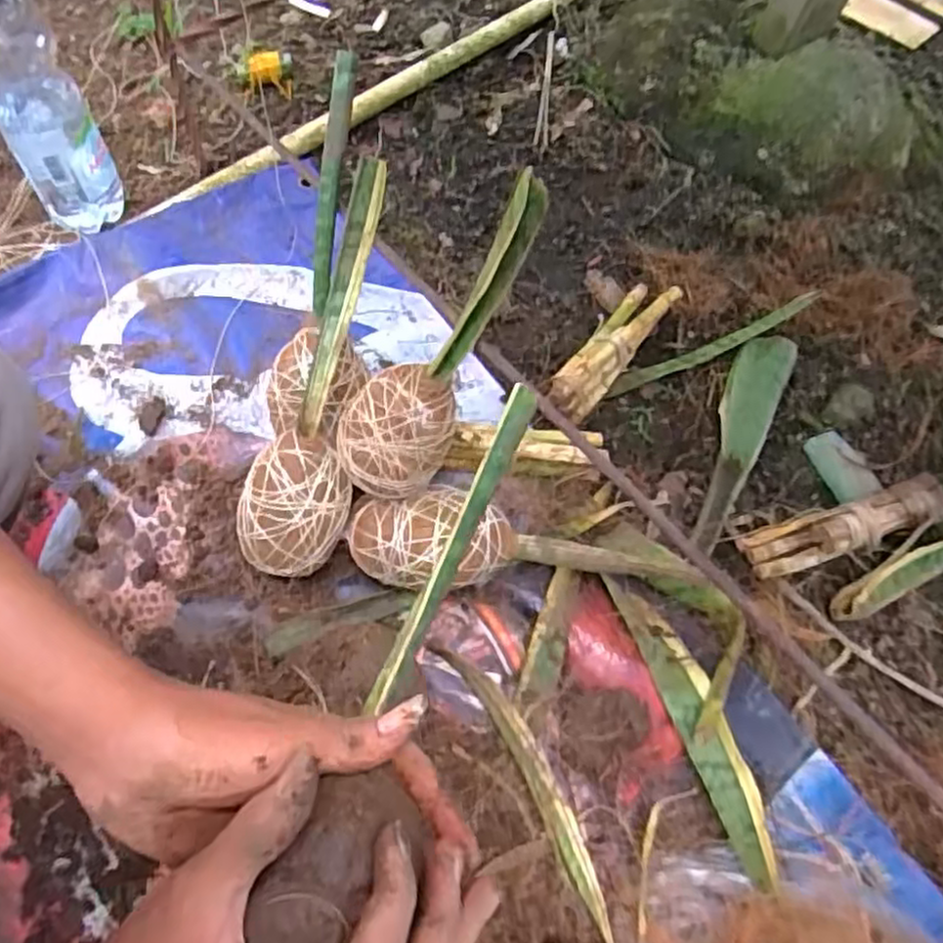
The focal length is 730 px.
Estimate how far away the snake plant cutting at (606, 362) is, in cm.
56.4
